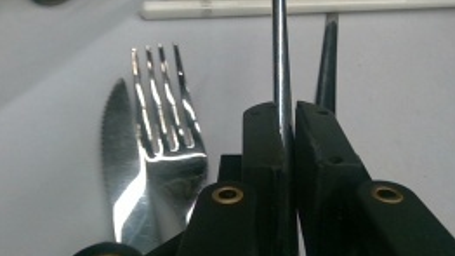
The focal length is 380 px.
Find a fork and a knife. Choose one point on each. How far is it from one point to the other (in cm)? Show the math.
Fork: pixel (169, 131), depth ≈ 15.5 cm
Knife: pixel (124, 155), depth ≈ 14.4 cm
Offset across the image ≈ 1.7 cm
Depth offset = 15.5 - 14.4 = 1.1 cm
Distance = √(offset across the image² + depth offset²) = √(1.7² + 1.1²) = 2.0 cm
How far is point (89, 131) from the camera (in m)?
0.152
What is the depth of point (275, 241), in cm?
7.8
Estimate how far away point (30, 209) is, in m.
0.132
